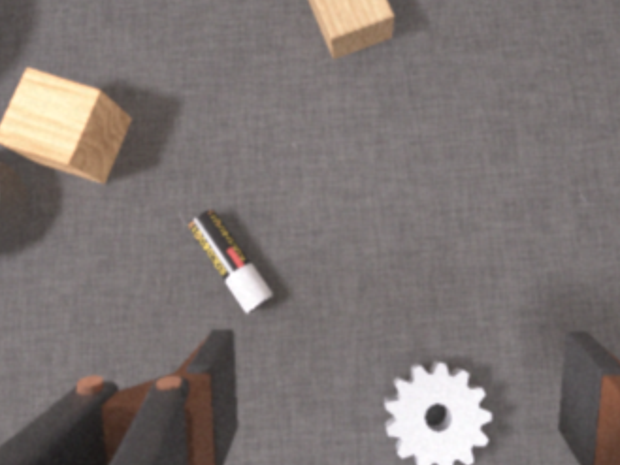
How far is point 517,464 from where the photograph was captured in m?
0.25

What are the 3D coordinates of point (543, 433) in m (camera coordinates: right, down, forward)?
(0.106, 0.091, 0.252)

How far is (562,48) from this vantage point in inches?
11.02

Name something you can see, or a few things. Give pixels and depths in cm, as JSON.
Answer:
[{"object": "block", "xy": [349, 2], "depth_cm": 26.9}, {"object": "cube", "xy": [65, 125], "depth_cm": 25.8}, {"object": "battery", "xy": [230, 260], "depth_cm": 26.3}, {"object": "gear", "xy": [445, 433], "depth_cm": 24.1}]

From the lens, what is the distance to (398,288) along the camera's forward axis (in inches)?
10.56

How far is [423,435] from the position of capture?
0.792ft

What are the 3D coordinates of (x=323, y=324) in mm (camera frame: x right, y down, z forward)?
(7, 43, 269)

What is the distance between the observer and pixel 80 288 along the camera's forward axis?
282 mm

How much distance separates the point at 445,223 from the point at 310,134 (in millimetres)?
80

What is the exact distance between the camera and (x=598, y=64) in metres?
0.28

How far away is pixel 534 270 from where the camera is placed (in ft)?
0.86

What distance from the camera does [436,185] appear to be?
0.27 m
